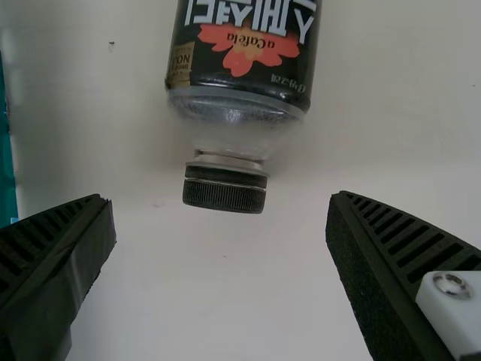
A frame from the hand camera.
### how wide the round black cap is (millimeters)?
18

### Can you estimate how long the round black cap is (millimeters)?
38

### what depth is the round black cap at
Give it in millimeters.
129

